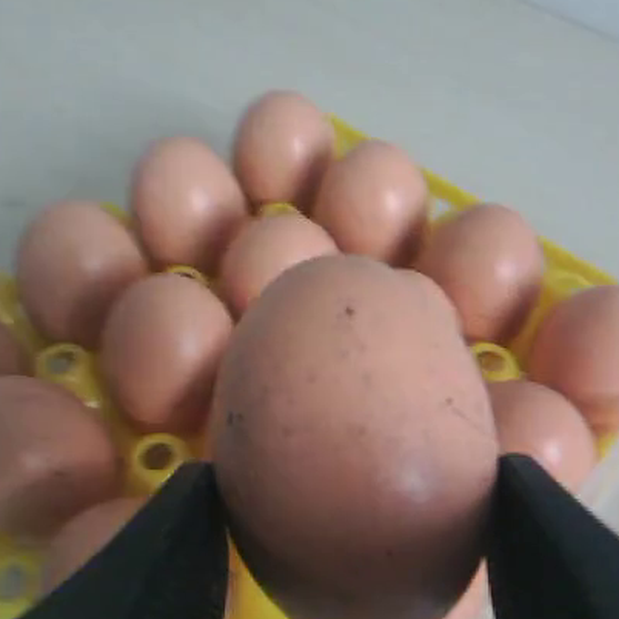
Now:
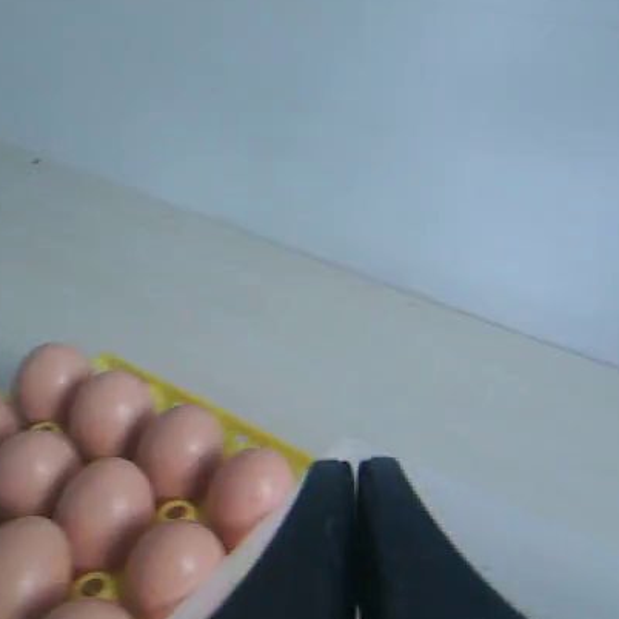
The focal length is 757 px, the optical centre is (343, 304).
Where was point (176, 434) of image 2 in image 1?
[481, 247]
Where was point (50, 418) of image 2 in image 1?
[286, 200]
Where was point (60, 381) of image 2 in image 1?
[296, 147]
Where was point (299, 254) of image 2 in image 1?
[558, 19]
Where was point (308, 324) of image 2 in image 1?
[581, 113]
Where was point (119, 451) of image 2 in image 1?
[391, 260]
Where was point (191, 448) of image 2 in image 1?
[503, 270]
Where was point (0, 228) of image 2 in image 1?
out of view
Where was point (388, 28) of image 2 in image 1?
out of view
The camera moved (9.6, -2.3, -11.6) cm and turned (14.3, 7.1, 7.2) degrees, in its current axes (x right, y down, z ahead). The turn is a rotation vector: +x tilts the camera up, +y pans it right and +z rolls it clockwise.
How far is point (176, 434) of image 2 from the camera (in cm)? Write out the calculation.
Match in image 1: (481, 247)
Lens distortion: small
With the camera's turn undone = (481, 247) rotated by (-14.3, -7.1, -7.2) degrees = (390, 426)
Shift in x = 390 − 176 = 214 px
Pixels from centre = 390 − 343 = 47 px
Depth = (focal length × move right − pixels from centre × move ahead) / shift = (757 × 9.6 − 47 × (-11.6)) / 214 = (7267.2 − (-545.2)) / 214 = 7812.4 / 214 = 36.5 cm
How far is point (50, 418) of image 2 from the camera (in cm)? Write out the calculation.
Match in image 1: (286, 200)
Lens distortion: small
With the camera's turn undone = (286, 200) rotated by (-14.3, -7.1, -7.2) degrees = (189, 404)
Shift in x = 189 − 50 = 139 px
Pixels from centre = 189 − 343 = -154 px
Depth = (focal length × move right − pixels from centre × move ahead) / shift = (757 × 9.6 − (-154) × (-11.6)) / 139 = (7267.2 − 1786.4) / 139 = 5480.8 / 139 = 39.4 cm
